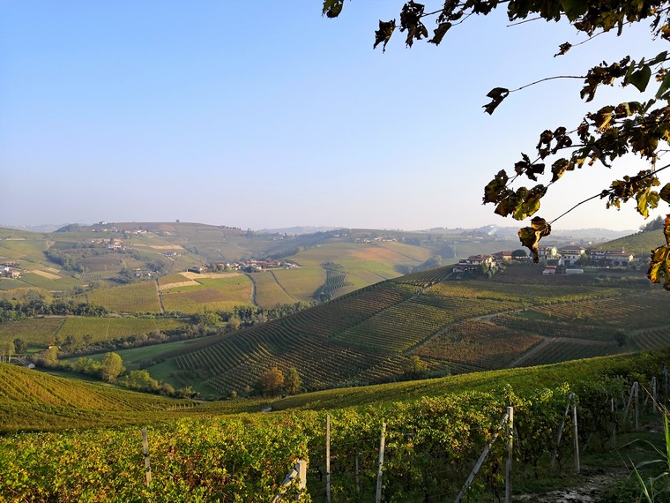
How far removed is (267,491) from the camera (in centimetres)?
612

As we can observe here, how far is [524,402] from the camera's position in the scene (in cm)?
1028

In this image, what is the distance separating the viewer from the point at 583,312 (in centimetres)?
6144

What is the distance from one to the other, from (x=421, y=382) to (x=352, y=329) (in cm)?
4140

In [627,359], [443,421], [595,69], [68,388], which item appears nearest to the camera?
[595,69]

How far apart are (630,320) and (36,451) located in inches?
2651

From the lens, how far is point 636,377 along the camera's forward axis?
44.2 ft

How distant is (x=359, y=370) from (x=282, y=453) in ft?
177

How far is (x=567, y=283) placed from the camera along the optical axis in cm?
7481

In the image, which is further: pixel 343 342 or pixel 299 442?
pixel 343 342

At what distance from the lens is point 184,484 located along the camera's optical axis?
6.28 m

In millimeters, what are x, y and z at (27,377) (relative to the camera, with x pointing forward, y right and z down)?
(51875, -39593, 16189)

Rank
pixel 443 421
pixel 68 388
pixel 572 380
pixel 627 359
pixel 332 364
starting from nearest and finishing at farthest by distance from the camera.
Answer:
pixel 443 421, pixel 572 380, pixel 627 359, pixel 68 388, pixel 332 364

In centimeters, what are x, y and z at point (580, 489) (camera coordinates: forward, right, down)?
(819, 499, 483)

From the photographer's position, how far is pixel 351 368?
61.6 m

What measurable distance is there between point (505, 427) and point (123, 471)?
746 centimetres

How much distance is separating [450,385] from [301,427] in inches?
746

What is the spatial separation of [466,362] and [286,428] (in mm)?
48714

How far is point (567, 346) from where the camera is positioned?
2112 inches

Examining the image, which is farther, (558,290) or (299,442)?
(558,290)

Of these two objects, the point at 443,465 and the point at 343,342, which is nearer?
the point at 443,465

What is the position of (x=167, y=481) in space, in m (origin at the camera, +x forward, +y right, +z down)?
(6.73, -2.81, 3.84)

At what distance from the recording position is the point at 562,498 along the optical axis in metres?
7.82
